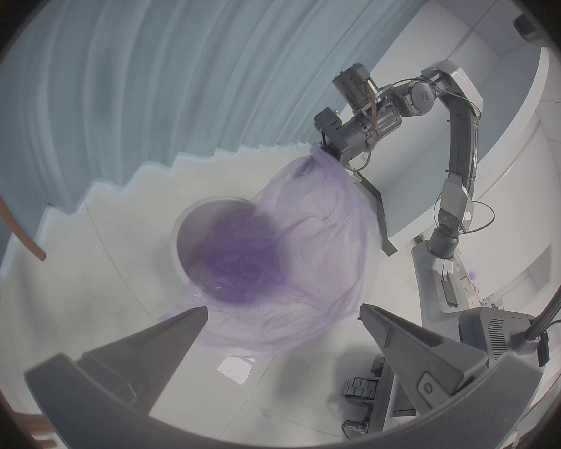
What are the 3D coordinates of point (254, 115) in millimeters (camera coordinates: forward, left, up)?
(836, 149, 634)

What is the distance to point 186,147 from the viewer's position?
648mm

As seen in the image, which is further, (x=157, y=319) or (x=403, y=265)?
(x=403, y=265)

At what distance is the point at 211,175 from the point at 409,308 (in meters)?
1.481

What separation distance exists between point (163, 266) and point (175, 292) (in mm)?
81

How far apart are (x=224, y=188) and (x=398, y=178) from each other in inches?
83.84

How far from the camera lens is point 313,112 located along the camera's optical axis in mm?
1230

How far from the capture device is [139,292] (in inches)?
12.25

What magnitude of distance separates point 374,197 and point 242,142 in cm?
184.7

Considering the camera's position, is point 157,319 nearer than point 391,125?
No

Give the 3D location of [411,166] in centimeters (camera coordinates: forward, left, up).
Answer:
(161.5, -163.1, 72.8)

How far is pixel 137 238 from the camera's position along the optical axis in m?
0.385

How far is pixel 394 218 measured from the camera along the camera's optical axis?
1.221 meters

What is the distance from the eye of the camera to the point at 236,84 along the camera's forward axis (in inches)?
20.01

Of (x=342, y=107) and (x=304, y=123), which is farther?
(x=342, y=107)

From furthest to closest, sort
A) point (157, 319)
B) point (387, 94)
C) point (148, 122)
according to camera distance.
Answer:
point (148, 122), point (157, 319), point (387, 94)

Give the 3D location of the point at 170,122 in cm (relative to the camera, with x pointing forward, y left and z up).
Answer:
(44.4, 38.7, 36.1)

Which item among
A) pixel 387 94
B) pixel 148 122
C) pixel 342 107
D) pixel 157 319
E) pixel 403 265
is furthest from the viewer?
pixel 342 107

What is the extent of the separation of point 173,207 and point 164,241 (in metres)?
0.146

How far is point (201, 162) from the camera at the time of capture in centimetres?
72.7

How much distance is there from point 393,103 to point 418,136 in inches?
85.23

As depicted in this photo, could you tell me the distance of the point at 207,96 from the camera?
0.509m

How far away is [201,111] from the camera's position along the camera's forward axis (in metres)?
0.550
